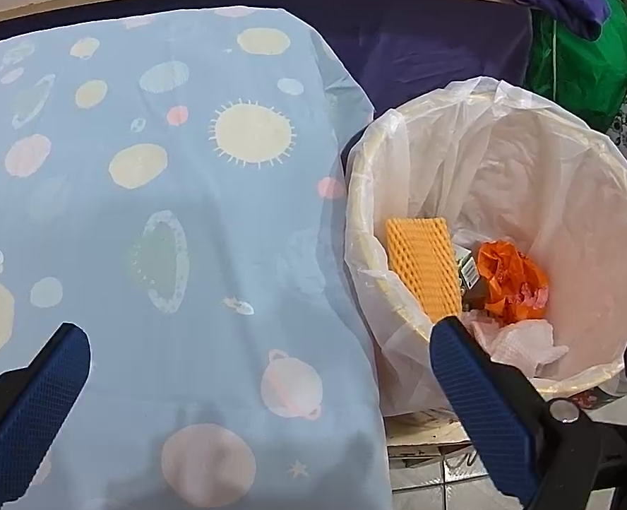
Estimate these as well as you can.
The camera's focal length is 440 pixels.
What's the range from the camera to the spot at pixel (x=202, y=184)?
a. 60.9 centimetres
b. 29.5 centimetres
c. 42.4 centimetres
b
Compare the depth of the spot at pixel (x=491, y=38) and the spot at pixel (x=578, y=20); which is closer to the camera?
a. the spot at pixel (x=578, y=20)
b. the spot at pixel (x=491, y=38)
a
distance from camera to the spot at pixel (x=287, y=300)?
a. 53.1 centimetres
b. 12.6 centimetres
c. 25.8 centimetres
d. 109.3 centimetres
c
